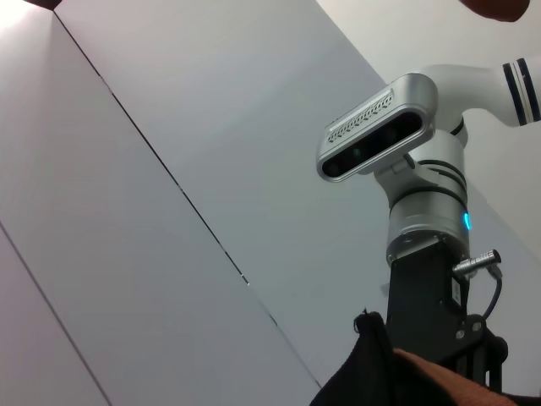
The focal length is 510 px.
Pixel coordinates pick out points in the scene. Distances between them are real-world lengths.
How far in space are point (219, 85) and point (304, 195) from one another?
24.4 centimetres

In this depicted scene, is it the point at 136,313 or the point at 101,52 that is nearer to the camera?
the point at 136,313

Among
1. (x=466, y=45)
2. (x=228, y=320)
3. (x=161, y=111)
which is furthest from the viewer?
(x=466, y=45)

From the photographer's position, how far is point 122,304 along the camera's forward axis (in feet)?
2.02

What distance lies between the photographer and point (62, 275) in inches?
22.58

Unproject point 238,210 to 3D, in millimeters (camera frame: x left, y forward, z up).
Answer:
(44, 874, -8)

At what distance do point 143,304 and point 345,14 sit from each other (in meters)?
1.76

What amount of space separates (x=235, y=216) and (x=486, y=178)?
87.7 centimetres

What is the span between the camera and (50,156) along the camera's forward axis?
27.02 inches

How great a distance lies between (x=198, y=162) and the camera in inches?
35.16

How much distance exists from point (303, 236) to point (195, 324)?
0.24 meters

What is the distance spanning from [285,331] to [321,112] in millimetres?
365

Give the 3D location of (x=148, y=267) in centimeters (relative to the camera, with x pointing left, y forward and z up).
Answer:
(15.7, 69.4, -8.4)

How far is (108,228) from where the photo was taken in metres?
0.68

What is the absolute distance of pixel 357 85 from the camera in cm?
83.7

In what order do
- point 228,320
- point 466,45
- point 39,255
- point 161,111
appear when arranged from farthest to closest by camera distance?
point 466,45 > point 161,111 > point 228,320 > point 39,255

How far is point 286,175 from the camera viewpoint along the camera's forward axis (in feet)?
2.82

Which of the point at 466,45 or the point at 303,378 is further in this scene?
the point at 466,45

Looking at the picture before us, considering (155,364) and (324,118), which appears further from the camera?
(324,118)

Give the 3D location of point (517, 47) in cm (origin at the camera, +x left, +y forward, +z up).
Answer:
(-85.4, 175.8, 53.3)

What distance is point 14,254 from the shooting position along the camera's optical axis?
545 mm

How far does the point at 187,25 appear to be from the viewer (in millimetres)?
910

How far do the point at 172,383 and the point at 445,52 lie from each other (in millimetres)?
1644
